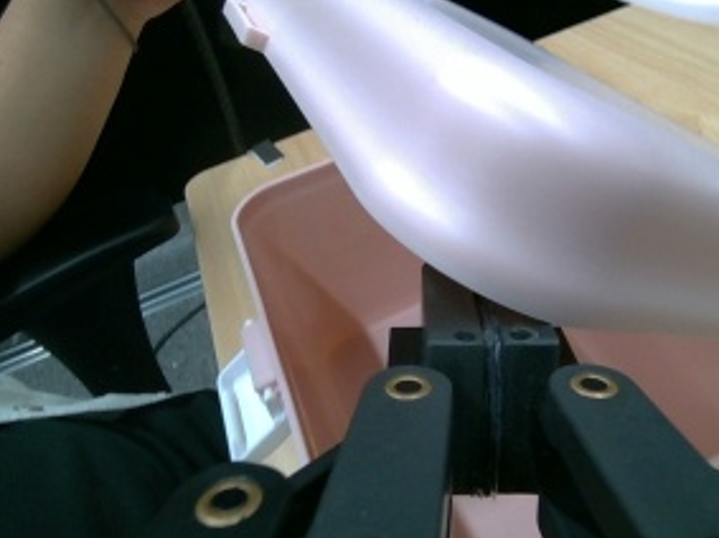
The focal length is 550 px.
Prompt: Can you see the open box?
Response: yes

